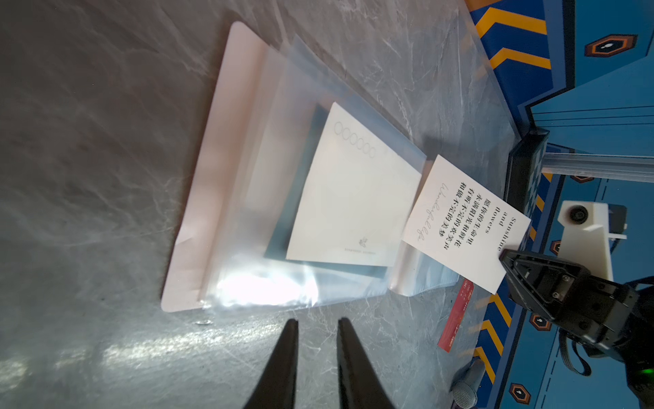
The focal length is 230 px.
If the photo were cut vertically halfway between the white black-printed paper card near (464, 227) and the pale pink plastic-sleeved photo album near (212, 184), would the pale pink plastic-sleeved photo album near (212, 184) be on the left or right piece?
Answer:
Left.
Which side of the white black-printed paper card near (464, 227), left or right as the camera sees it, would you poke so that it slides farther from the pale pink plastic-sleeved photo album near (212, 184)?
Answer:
Left.
